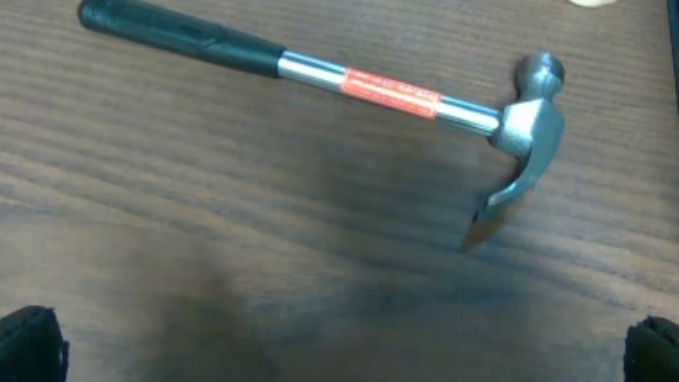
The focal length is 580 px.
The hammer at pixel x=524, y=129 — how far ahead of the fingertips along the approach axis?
10.7 centimetres
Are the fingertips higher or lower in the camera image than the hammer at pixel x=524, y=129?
lower
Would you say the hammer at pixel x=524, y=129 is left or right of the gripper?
right
